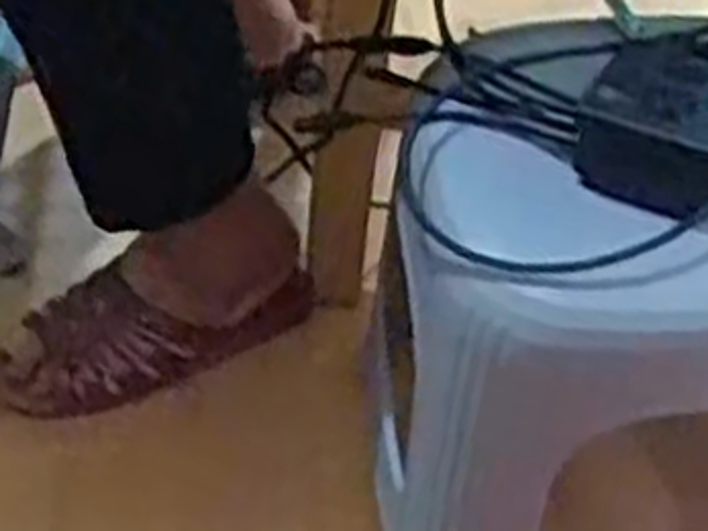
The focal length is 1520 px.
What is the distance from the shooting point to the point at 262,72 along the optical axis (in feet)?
3.333

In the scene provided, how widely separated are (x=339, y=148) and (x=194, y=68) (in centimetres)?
11.5

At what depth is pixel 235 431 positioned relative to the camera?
3.474 ft

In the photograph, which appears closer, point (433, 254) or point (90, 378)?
point (433, 254)

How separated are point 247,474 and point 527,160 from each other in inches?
14.15

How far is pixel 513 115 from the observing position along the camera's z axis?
822 mm

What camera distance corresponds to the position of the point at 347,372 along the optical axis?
1.063m

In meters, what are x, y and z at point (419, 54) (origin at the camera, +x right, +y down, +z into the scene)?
(0.037, -0.119, 0.848)

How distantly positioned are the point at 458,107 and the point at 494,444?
0.604ft

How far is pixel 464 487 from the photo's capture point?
2.763ft

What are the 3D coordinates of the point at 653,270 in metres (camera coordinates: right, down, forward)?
(0.145, 0.002, 0.729)

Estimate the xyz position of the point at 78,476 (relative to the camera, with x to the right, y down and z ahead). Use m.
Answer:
(-0.187, 0.143, 1.045)

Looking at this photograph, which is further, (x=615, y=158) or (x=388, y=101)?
(x=388, y=101)

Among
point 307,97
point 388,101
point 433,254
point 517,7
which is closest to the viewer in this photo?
point 433,254

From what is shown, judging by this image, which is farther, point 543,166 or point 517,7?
point 517,7

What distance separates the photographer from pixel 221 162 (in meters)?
1.078

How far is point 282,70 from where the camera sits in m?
1.010

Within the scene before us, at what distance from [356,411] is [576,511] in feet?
0.854

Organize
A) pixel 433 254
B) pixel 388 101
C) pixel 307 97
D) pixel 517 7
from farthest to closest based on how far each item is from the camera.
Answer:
pixel 517 7 > pixel 307 97 > pixel 388 101 > pixel 433 254

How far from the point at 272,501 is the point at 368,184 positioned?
230 mm

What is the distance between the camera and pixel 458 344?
2.554ft

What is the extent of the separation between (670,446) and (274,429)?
34.5 cm

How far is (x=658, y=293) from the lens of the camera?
0.725 meters
